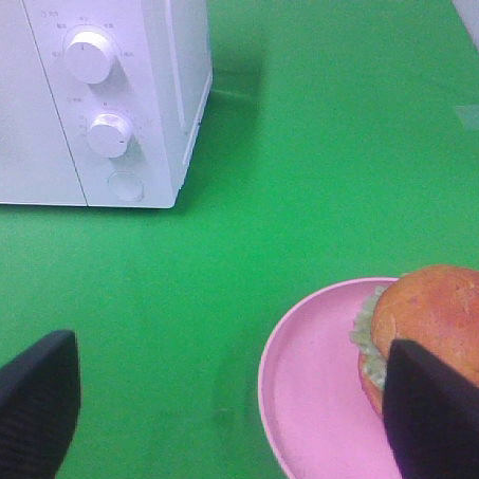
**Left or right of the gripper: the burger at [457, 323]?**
Right!

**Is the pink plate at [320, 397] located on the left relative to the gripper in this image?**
no

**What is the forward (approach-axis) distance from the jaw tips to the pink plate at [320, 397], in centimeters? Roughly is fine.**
Still 22 cm.

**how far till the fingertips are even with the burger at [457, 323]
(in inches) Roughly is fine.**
That'd be 7 in.

